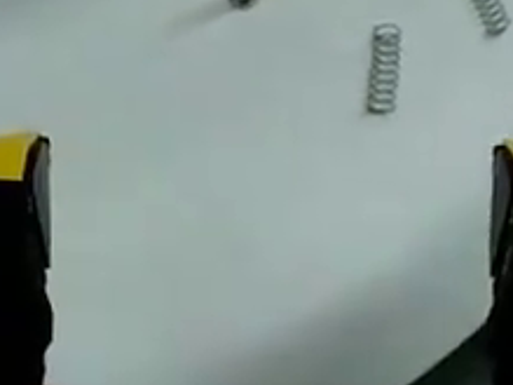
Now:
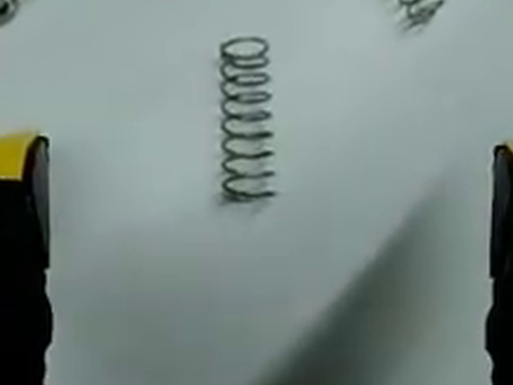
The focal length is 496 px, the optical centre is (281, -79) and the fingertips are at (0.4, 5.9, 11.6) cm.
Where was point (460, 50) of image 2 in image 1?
out of view
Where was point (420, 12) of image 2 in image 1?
[495, 29]
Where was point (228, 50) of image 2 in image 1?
[378, 32]
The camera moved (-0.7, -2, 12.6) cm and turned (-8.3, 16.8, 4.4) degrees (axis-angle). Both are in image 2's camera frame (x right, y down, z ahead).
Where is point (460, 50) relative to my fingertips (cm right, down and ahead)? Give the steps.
Match in image 1: out of view, so can't triangulate
Depth ≈ 18.2 cm
Right of the camera ≈ 7.1 cm
Down from the camera ≈ 5.1 cm
Offset = (right, down, depth) - fingertips = (7.1, 5.1, 18.2) - (0.4, 5.9, 11.6) = (6.7, -0.8, 6.6) cm
Between the fingers? no
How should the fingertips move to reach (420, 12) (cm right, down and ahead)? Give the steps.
Match in image 1: (495, 29)
Lens distortion: too large to triangulate
Depth ≈ 18.6 cm
Right of the camera ≈ 5.4 cm
Down from the camera ≈ 3.6 cm
Offset = (right, down, depth) - fingertips = (5.4, 3.6, 18.6) - (0.4, 5.9, 11.6) = (5.0, -2.3, 7.0) cm
Between the fingers? no
